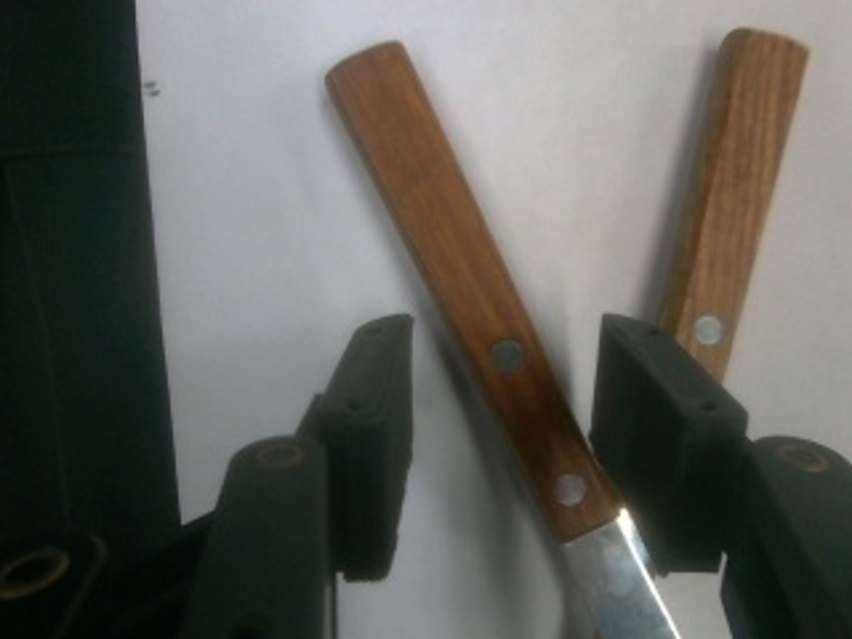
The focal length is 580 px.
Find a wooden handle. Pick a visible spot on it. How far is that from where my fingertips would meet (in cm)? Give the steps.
Where the fingertips would meet: pixel (497, 353), depth ≈ 11.2 cm
Wooden handle: pixel (376, 89), depth ≈ 10.6 cm
Ahead = object depth - fingertip depth = 10.6 - 11.2 = -0.6 cm
Right of the fingertips ≈ -2.3 cm
Down from the fingertips ≈ -4.9 cm
Straight-line distance = sqrt(ahead^2 + right^2 + down^2) = sqrt((-0.6)^2 + (-2.3)^2 + (-4.9)^2) = 5.4 cm
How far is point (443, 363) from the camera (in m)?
0.119
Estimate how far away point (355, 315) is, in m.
0.117
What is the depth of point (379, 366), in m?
0.082
